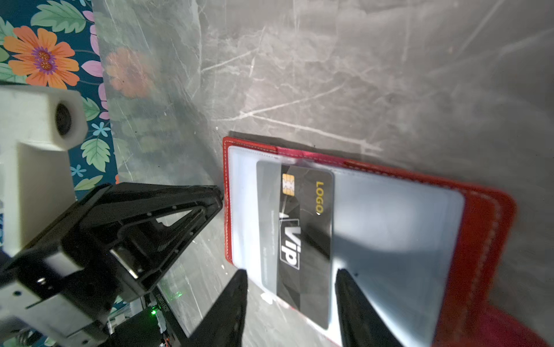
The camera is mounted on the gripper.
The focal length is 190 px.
- How far does the hand need to go straight ahead to be even with the dark VIP credit card at (299, 260), in inches? Roughly is fine. Spell it out.
- one inch
